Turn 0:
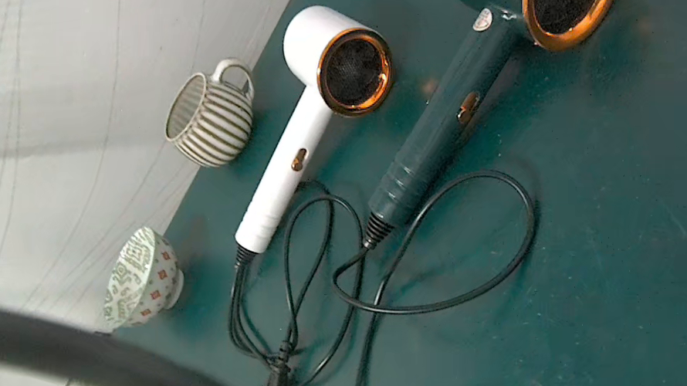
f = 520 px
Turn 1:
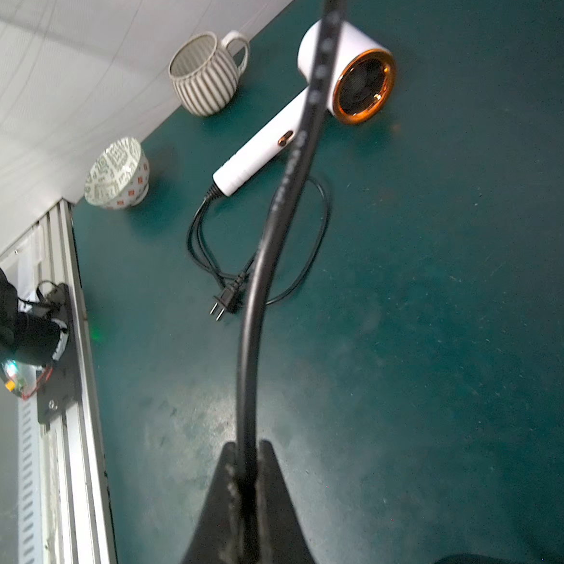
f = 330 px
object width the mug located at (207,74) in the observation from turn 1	11.5 cm
